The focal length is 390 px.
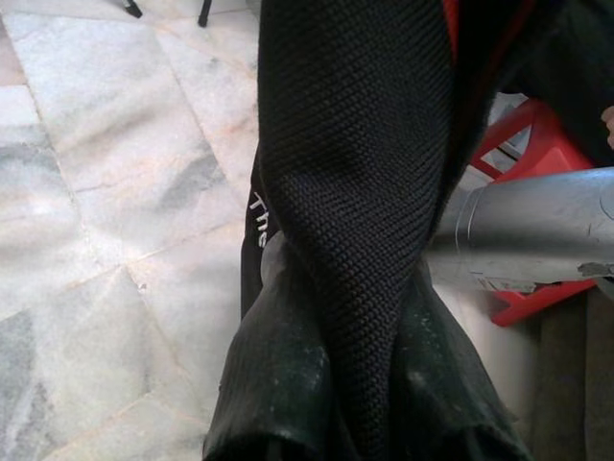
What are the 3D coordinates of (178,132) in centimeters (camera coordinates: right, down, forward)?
(-30.1, -24.0, 91.2)

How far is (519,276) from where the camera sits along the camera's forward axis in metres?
0.31

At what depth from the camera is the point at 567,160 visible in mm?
599

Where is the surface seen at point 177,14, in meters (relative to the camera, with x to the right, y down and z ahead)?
(-0.347, -0.594, 1.040)

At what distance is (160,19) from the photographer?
3.337ft

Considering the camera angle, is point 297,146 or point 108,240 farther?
point 108,240

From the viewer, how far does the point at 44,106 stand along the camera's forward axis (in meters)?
0.84

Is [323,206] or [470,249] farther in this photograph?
[470,249]

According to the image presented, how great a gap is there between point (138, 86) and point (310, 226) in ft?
3.34

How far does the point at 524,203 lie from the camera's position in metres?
0.30

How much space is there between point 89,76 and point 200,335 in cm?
65.9

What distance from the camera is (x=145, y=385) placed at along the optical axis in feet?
2.31

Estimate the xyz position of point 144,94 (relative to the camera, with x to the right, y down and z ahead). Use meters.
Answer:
(-0.388, -0.334, 0.923)

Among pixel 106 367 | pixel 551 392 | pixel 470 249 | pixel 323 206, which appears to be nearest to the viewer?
pixel 323 206

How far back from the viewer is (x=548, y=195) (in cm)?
28.8

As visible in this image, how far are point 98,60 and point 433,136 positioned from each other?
3.548 ft

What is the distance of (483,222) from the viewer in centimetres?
31.9

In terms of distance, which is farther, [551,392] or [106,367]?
[551,392]

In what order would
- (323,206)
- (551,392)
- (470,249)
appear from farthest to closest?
(551,392) > (470,249) > (323,206)

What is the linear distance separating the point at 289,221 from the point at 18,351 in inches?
31.53

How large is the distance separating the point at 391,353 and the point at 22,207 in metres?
0.90

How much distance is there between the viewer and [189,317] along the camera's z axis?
2.501 feet

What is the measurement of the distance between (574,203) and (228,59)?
0.97 metres
